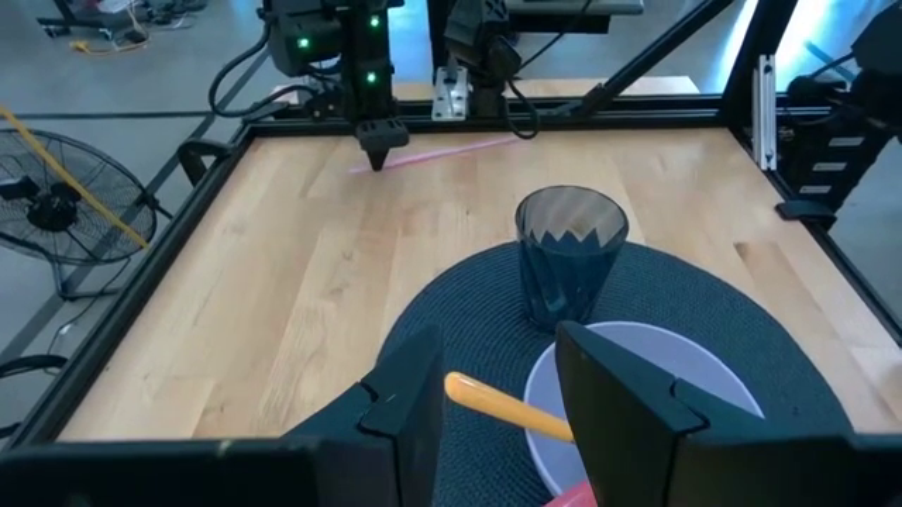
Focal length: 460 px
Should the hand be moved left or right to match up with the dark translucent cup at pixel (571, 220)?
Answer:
right
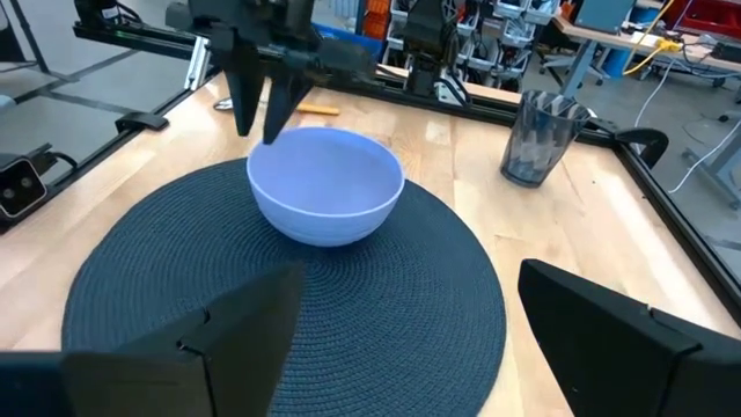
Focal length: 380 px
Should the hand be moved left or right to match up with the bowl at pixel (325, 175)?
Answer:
left
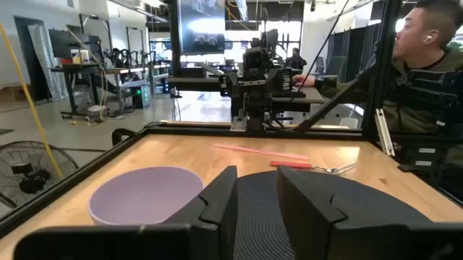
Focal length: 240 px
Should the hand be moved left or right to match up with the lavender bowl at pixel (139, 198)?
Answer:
left
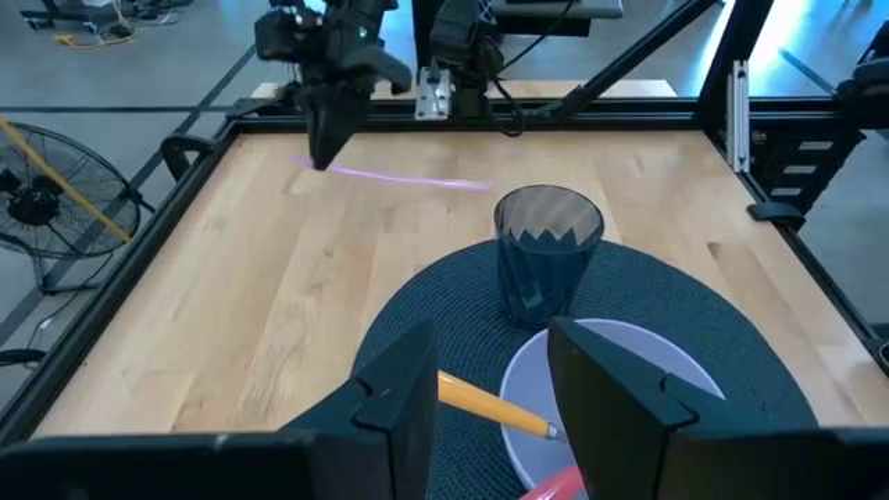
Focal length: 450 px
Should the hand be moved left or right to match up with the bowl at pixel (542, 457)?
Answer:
right
